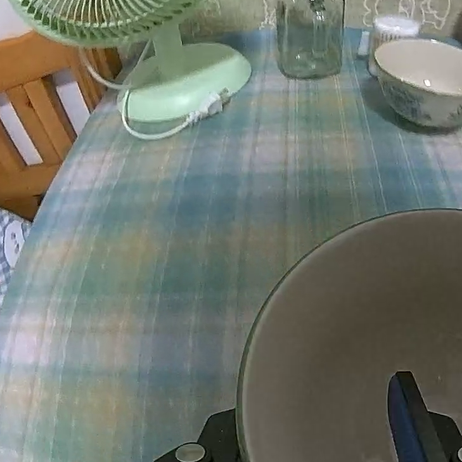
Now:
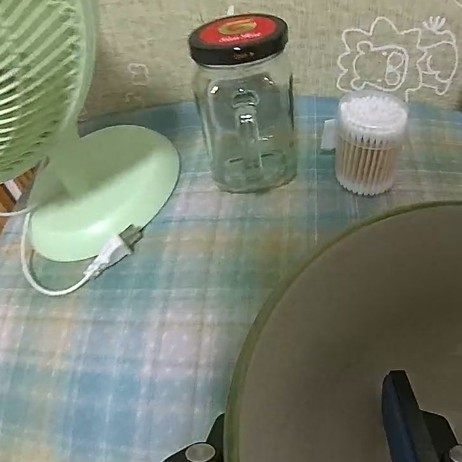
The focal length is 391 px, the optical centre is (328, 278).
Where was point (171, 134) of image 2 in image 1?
[241, 49]
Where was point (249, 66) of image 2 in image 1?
out of view
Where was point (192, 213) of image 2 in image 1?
[267, 89]
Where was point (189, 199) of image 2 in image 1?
[263, 83]
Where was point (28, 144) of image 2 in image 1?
[176, 7]
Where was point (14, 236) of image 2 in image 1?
[106, 113]
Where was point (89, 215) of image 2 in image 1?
[186, 88]
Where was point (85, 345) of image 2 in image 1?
[188, 161]
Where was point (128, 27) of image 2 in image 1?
out of view
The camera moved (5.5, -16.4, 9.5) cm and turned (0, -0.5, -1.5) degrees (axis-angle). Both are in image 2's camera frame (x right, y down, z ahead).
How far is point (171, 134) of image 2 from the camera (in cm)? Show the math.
In image 1: (241, 49)
Lens distortion: too large to triangulate
Depth by eye ~ 36.9 cm
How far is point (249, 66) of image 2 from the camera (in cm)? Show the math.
In image 1: out of view, so can't triangulate
Depth by eye ~ 22.8 cm
